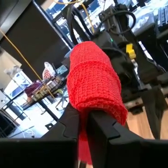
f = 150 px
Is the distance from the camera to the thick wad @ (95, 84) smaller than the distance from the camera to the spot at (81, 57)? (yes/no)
Yes.

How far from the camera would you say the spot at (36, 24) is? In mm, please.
Close to 3283 mm.

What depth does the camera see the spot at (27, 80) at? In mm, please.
3853 mm or so.

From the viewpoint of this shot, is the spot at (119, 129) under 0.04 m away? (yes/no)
No.

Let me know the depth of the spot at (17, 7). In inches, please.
123.2 in or so.

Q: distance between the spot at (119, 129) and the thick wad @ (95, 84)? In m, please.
Roughly 0.038 m in a straight line.

